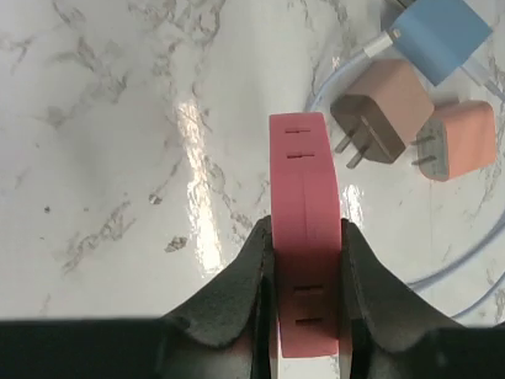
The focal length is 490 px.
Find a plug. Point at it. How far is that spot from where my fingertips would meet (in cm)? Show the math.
Where the fingertips would meet: at (312, 232), depth ≈ 14.9 cm
Plug: at (386, 107), depth ≈ 25.4 cm
Forward = object depth - fingertip depth = 25.4 - 14.9 = 10.5 cm
Right of the fingertips ≈ 3.8 cm
Down from the fingertips ≈ -5.2 cm
Straight-line distance = sqrt(forward^2 + right^2 + down^2) = sqrt(10.5^2 + 3.8^2 + (-5.2)^2) = 12.3 cm
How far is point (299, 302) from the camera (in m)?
0.119
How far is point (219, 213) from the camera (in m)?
0.244
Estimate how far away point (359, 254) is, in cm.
11.2
